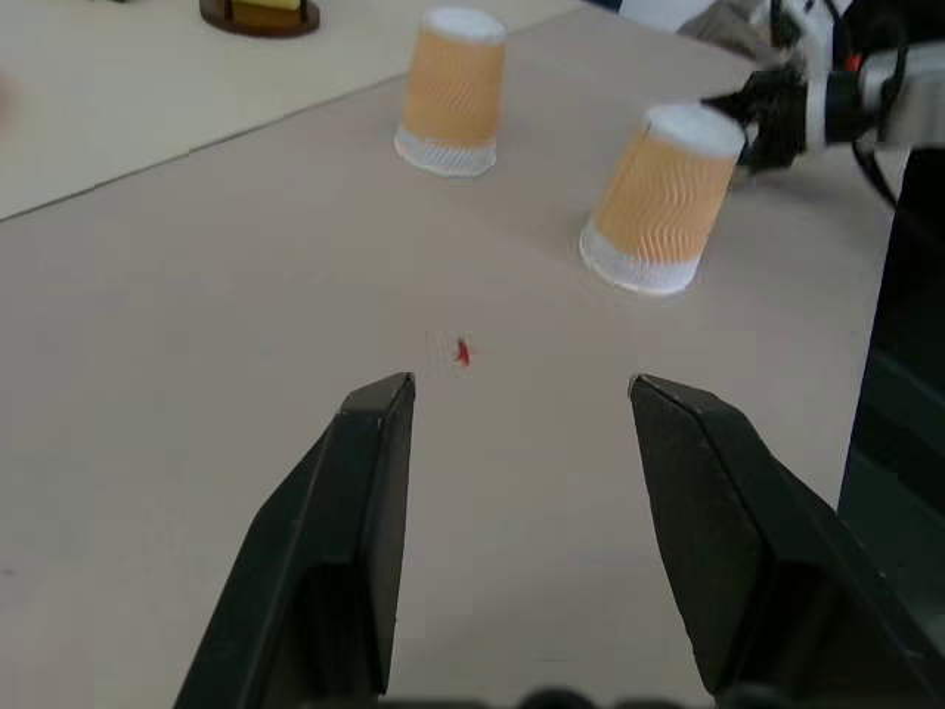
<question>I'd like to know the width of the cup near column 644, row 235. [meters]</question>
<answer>Close to 0.058 meters.</answer>
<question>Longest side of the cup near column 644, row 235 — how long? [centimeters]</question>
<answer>I make the cup near column 644, row 235 about 10.3 centimeters.</answer>
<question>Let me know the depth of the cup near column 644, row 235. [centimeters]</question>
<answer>Estimated at 31.3 centimeters.</answer>
